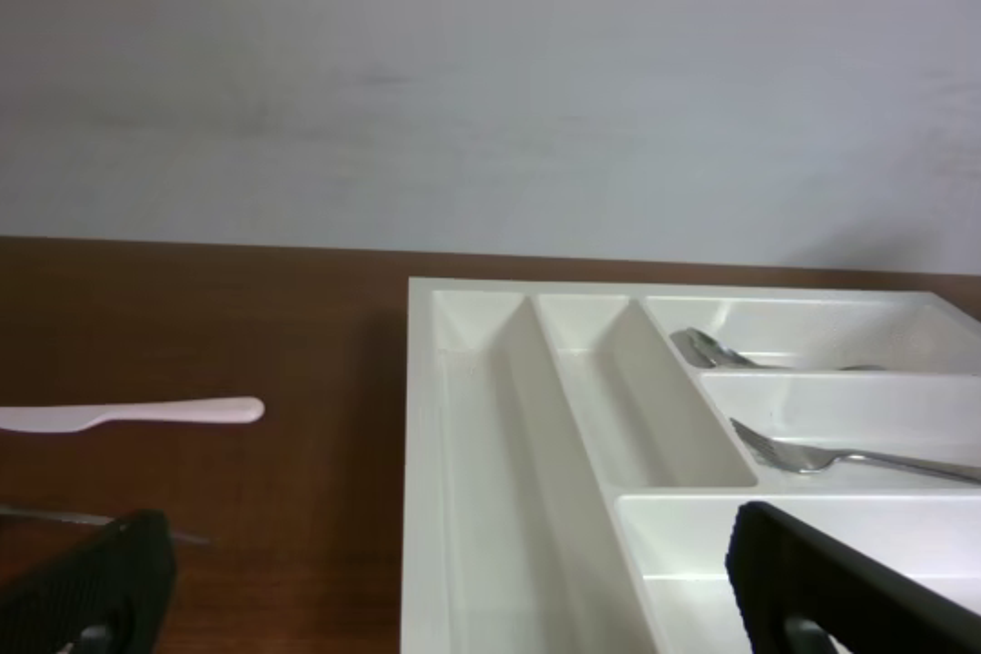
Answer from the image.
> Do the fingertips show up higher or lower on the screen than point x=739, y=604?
Higher
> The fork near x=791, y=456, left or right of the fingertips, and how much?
21.1 cm to the right
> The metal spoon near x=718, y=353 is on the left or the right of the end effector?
Right
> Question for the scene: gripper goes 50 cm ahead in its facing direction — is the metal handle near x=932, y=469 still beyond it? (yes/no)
No
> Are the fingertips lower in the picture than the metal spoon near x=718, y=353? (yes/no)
Yes
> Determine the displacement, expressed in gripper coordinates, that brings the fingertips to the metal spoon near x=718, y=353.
20.1 cm to the right, then 14.3 cm down, then 32.6 cm forward
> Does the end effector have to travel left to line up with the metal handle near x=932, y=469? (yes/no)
No
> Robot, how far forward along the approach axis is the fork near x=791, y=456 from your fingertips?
Approximately 22.5 cm
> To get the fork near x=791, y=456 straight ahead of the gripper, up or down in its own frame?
Down
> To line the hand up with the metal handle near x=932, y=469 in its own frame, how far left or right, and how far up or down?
30.2 cm to the right, then 17.0 cm down
